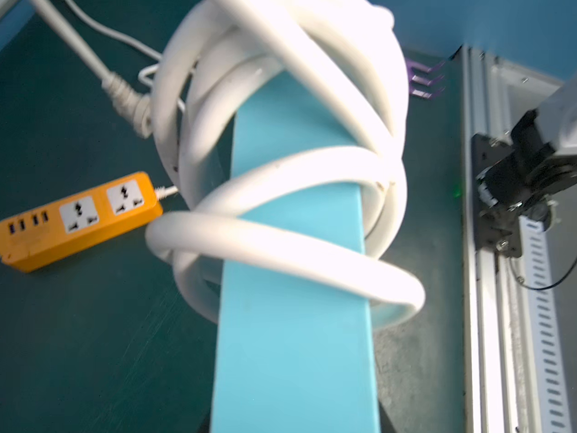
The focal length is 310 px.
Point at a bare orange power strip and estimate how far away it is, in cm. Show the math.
Pixel: (65, 226)
Edge pixels: (67, 197), (86, 247)
Apparent span = sqrt((86 - 67)^2 + (247 - 197)^2) = 53 px
Real span: about 5.5 cm
Distance = focal length * real span / apparent span = 310 * 5.5 / 53 = 32.2 cm
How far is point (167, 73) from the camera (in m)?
0.074
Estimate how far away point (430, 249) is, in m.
0.427
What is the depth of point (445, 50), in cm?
60.7
